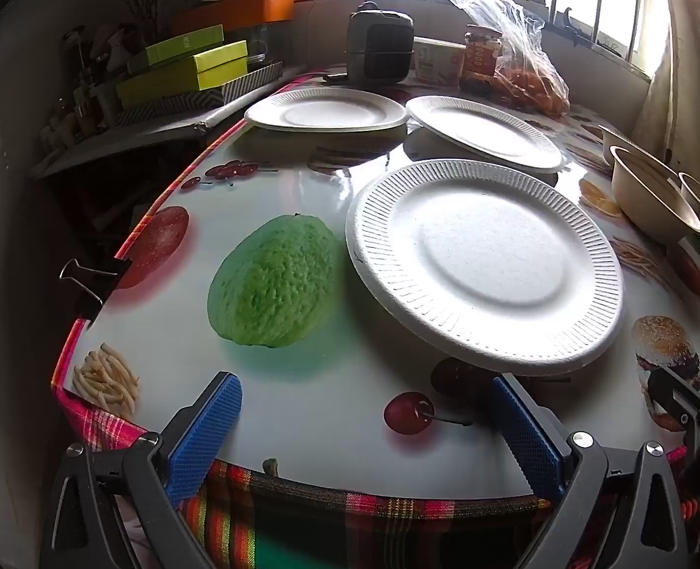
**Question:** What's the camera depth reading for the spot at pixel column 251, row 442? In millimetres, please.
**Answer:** 100 mm

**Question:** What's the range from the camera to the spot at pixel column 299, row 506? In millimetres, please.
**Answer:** 86 mm

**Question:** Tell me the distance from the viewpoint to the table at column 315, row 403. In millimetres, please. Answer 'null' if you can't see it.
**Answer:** 110 mm

